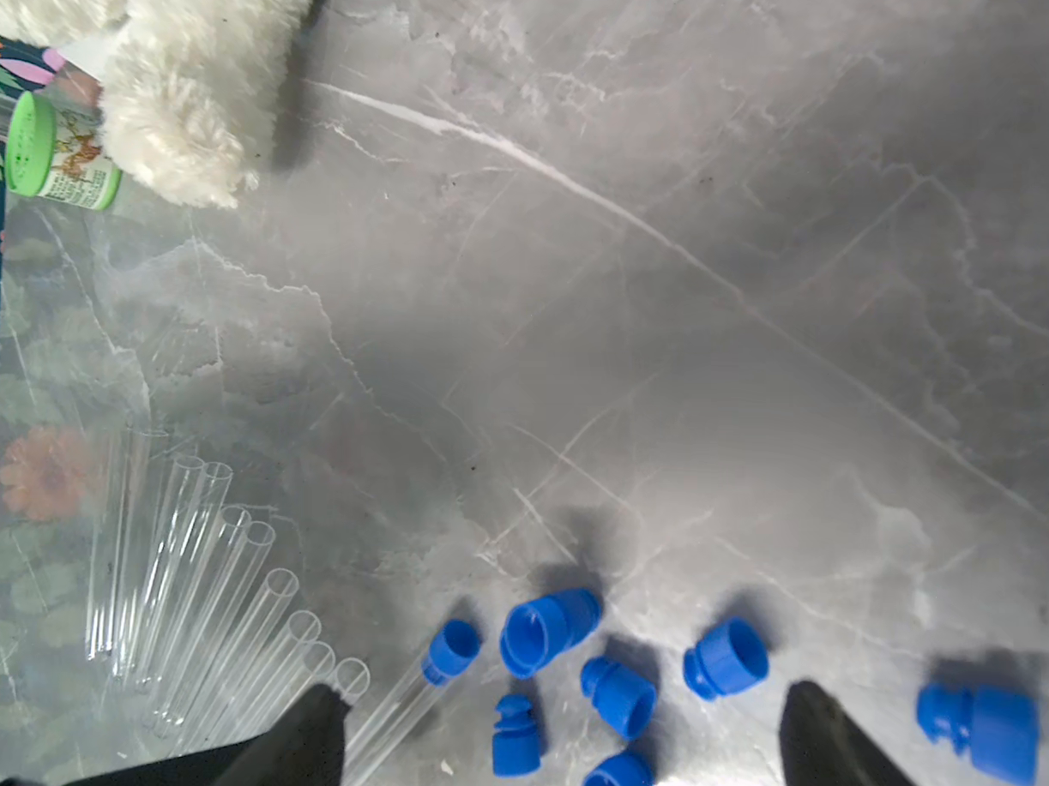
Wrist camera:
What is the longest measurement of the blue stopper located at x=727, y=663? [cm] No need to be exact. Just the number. 2
